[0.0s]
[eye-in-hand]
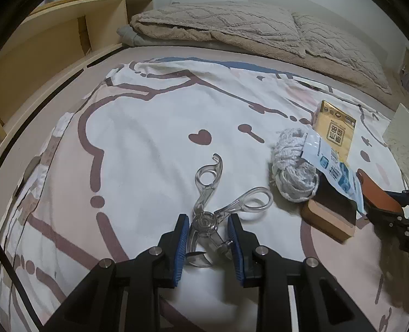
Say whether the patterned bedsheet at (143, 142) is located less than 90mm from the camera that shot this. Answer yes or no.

No.

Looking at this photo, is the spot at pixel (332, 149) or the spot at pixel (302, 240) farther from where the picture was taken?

spot at pixel (332, 149)

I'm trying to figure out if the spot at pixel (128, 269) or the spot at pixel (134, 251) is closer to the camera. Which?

spot at pixel (128, 269)

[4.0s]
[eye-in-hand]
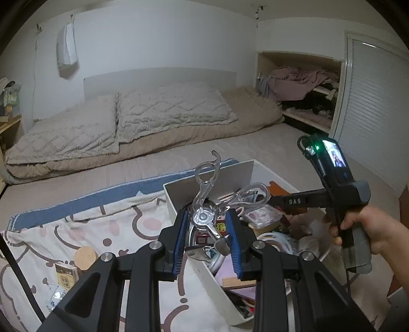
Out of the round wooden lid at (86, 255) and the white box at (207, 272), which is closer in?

white box

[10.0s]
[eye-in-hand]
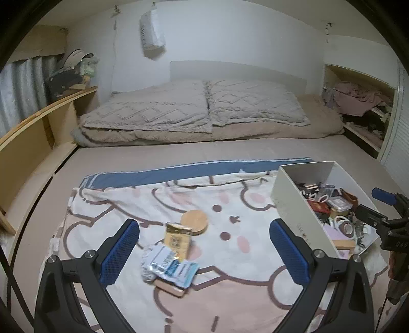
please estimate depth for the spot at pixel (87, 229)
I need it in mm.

315

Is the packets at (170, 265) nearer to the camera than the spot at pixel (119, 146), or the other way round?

packets at (170, 265)

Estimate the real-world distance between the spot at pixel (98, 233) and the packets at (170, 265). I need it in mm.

215

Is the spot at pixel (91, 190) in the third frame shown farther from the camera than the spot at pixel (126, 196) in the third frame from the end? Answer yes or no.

Yes.

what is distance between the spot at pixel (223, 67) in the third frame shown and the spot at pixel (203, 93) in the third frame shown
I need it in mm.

320

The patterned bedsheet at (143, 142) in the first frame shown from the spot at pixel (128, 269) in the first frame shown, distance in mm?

128

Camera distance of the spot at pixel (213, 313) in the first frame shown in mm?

78

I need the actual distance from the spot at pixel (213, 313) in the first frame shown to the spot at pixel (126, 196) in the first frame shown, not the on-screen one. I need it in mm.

110

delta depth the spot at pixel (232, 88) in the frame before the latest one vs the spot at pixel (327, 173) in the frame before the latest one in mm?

1093

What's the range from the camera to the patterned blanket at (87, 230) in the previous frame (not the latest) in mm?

319

